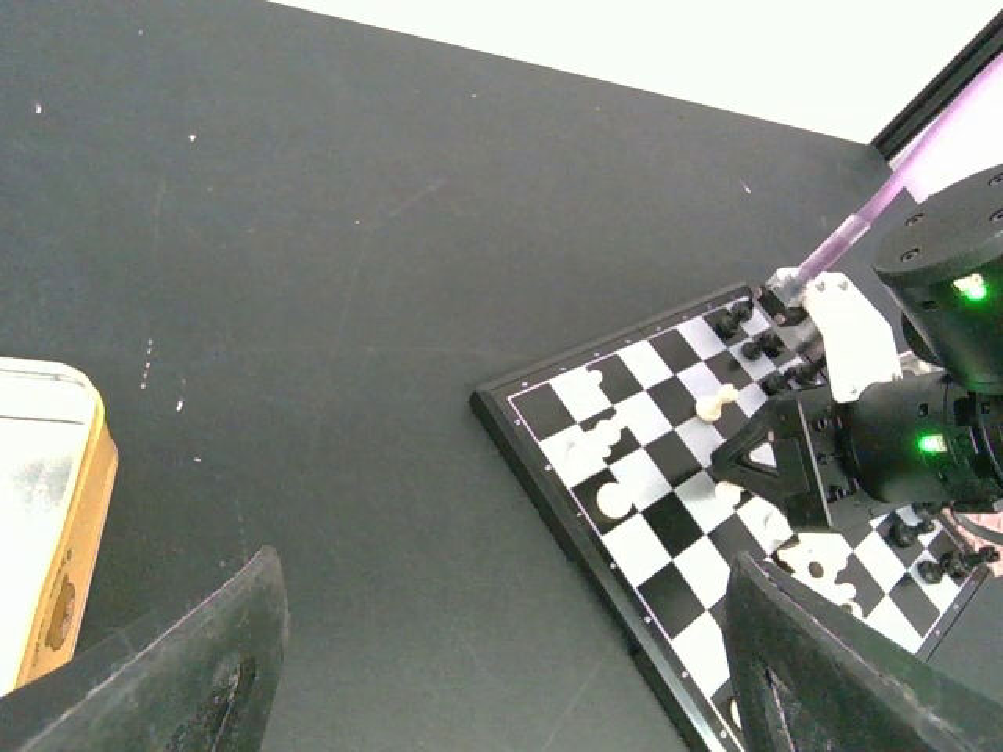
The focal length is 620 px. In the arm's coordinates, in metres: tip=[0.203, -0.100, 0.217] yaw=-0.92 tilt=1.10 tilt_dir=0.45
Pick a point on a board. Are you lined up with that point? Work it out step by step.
Board: at (655, 563)
Going straight down, the gripper lands at: (329, 727)
Gap right in the image ≈ 0.160 m
Gap up in the image ≈ 0.086 m
Image right, in the arm's axes = (cos(yaw), sin(yaw)) = (cos(-0.92), sin(-0.92)) = (0.606, -0.796)
Image up, in the arm's axes = (-sin(yaw), cos(yaw)) = (0.796, 0.606)
Move = gap right · image right + gap up · image up = 0.160 · (0.606, -0.796) + 0.086 · (0.796, 0.606) = (0.165, -0.075) m
Goal = tip + move = (0.203, -0.100) + (0.165, -0.075) = (0.368, -0.175) m
Length of the move = √(0.165² + (-0.075)²) = 0.181 m
Lined up (within 0.02 m)? 0.181 ≥ 0.02, so no
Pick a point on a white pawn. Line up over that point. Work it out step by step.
White pawn: at (709, 406)
Going straight down, the gripper lands at: (329, 727)
Gap right in the image ≈ 0.211 m
Gap up in the image ≈ 0.195 m
Image right, in the arm's axes = (cos(yaw), sin(yaw)) = (cos(-0.92), sin(-0.92)) = (0.606, -0.796)
Image up, in the arm's axes = (-sin(yaw), cos(yaw)) = (0.796, 0.606)
Move = gap right · image right + gap up · image up = 0.211 · (0.606, -0.796) + 0.195 · (0.796, 0.606) = (0.283, -0.050) m
Goal = tip + move = (0.203, -0.100) + (0.283, -0.050) = (0.486, -0.150) m
Length of the move = √(0.283² + (-0.050)²) = 0.287 m
Lined up before the move (within 0.02 m)? 0.287 ≥ 0.02, so no
